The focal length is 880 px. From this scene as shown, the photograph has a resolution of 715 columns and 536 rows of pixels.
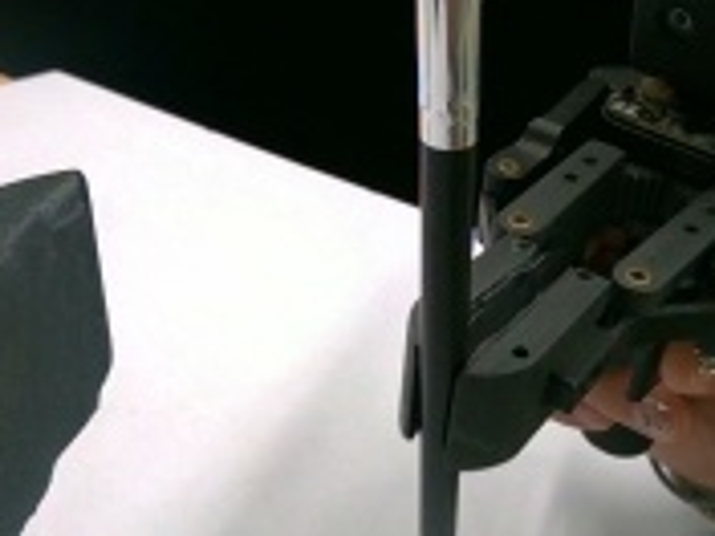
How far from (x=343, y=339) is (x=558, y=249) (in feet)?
0.79

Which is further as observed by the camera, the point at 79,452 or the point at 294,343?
the point at 294,343

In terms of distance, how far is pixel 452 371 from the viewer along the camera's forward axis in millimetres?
148

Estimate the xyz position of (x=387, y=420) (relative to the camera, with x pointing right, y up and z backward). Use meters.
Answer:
(0.014, -0.066, -0.382)

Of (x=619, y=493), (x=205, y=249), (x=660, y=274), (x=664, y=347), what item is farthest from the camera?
(x=205, y=249)

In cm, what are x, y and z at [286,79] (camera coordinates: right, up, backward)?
(-9.1, 25.0, -117.2)

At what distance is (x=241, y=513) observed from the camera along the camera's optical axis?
315mm

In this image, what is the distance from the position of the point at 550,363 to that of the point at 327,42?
1.02 meters

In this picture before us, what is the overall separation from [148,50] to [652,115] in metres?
1.13

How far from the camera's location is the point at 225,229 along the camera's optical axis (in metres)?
0.50

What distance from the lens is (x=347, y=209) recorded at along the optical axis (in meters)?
0.56

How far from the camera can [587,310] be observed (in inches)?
6.41

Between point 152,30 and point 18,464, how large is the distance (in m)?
1.24

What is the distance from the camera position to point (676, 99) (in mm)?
217

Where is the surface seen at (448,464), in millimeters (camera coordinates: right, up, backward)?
(17, -35, -157)

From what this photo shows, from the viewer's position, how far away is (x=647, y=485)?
0.39 meters

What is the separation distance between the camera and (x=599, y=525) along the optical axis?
0.35m

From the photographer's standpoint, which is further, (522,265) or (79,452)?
(79,452)

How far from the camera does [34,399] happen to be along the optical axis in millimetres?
83

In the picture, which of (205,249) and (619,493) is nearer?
(619,493)

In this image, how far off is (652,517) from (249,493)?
6.68 inches

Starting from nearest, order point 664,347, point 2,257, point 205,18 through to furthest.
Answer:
point 2,257, point 664,347, point 205,18

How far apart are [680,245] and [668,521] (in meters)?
0.23
